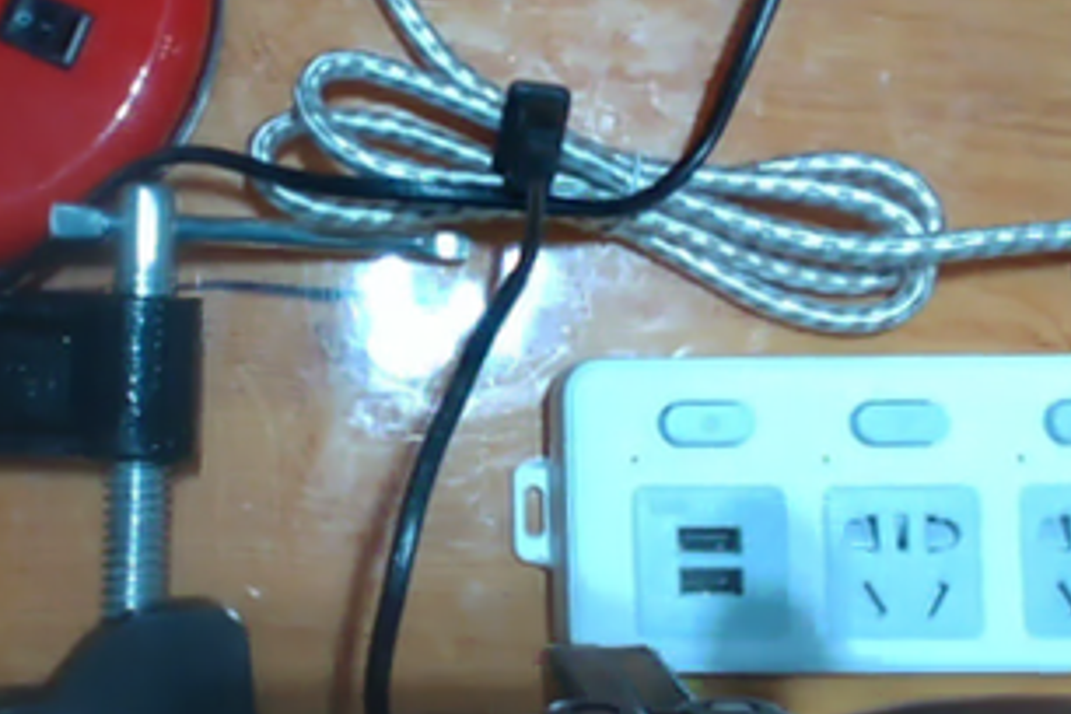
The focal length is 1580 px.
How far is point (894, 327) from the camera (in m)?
0.383
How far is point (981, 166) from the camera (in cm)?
38.8
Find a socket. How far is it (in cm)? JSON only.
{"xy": [908, 579], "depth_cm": 34.9}
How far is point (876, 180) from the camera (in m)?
0.379
